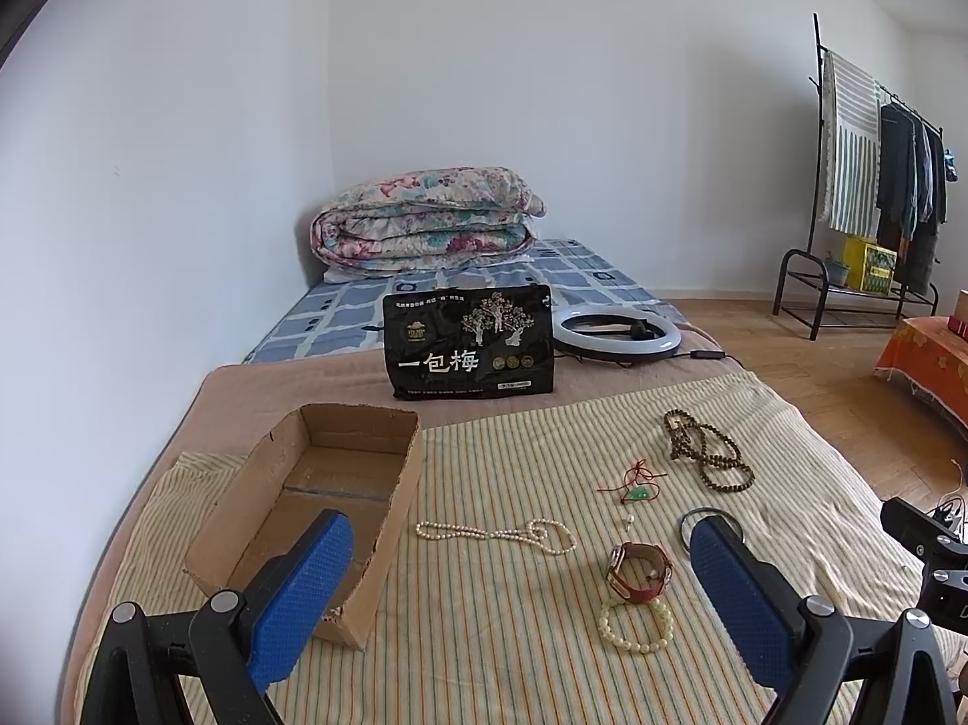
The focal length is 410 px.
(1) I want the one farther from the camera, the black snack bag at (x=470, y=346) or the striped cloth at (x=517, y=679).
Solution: Looks like the black snack bag.
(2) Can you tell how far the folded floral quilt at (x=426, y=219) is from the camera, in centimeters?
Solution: It's 117.0 cm away.
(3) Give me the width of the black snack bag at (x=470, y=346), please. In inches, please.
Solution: Roughly 6.0 in.
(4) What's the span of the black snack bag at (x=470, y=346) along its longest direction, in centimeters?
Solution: About 23.4 cm, I think.
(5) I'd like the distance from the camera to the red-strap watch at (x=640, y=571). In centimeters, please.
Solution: Close to 33.1 cm.
